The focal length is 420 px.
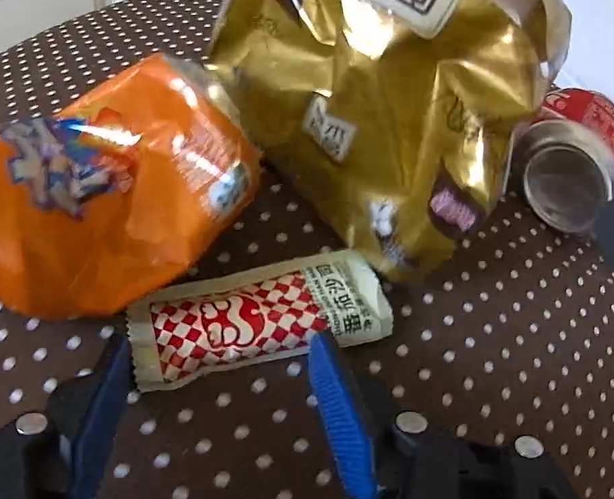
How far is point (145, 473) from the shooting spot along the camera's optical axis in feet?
0.316

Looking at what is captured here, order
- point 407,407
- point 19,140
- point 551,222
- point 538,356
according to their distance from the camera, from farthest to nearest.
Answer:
1. point 551,222
2. point 538,356
3. point 407,407
4. point 19,140

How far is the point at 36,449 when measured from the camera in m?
0.057

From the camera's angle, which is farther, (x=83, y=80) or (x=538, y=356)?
(x=83, y=80)

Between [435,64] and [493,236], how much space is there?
0.103 meters

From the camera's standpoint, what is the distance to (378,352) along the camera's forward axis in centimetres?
13.5

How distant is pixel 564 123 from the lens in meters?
0.160

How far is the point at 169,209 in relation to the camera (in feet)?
0.388

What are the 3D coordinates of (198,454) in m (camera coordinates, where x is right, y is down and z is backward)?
(-0.028, 0.058, -0.104)

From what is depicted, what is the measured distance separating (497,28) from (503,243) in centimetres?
11.0

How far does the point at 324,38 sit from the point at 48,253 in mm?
103

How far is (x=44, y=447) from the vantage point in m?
0.059

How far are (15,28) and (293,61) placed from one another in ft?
2.117

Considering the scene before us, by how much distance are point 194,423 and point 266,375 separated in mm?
26

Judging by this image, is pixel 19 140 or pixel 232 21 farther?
pixel 232 21

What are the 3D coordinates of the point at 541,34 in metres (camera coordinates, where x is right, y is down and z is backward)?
(0.069, -0.057, -0.092)

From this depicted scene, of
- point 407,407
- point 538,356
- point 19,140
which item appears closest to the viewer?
point 19,140

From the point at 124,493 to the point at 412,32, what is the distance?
0.477 feet

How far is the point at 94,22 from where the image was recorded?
247 millimetres

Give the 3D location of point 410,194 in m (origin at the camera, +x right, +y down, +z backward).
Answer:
(0.031, -0.016, -0.122)

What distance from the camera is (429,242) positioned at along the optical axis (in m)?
0.124

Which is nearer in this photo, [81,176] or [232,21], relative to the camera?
[81,176]

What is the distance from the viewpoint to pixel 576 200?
170 millimetres
